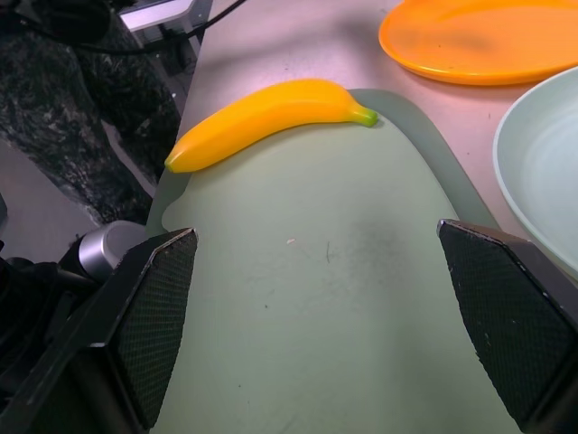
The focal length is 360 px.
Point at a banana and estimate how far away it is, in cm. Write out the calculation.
Location: (287, 104)
Opposite edges: (177, 142), (352, 97)
Span in the image = sqrt((352 - 177)**2 + (142 - 97)**2) = 181 px
True span ~ 13.0 cm
Distance = focal length * true span / span in the image = 360 * 13.0 / 181 = 25.9 cm
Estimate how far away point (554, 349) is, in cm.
5.9
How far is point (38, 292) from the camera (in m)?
0.303
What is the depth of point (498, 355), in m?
0.073
